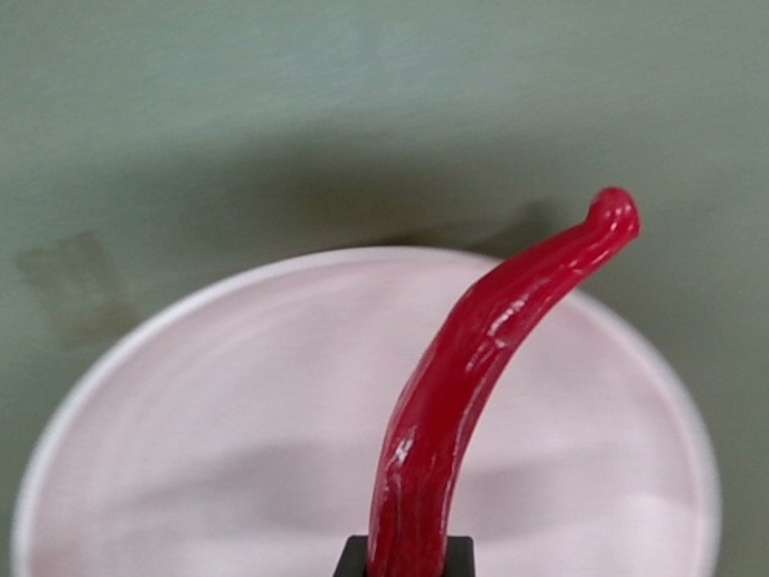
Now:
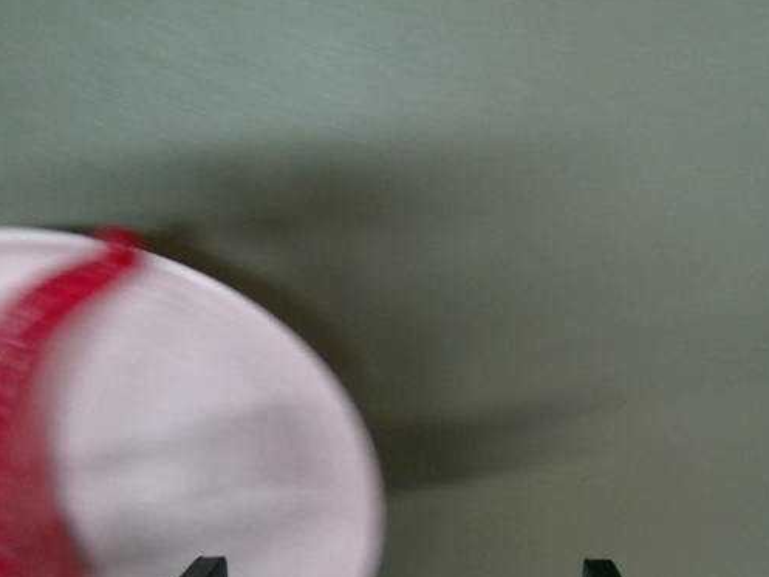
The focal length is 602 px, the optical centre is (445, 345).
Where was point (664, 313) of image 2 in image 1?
out of view
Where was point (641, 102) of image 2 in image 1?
out of view
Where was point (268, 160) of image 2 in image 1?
[599, 153]
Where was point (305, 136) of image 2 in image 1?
[641, 125]
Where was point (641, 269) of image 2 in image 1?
out of view
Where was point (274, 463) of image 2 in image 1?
[577, 493]
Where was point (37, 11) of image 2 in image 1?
[381, 0]
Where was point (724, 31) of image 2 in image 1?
out of view
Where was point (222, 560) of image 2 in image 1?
on the gripper
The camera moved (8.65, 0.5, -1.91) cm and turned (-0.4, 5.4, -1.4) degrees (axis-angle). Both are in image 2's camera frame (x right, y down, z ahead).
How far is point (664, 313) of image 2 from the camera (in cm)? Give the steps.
Match in image 1: out of view, so can't triangulate
Estimated depth ≈ 24.7 cm
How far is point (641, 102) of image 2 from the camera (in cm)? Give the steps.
Match in image 1: out of view, so can't triangulate
Estimated depth ≈ 21.6 cm
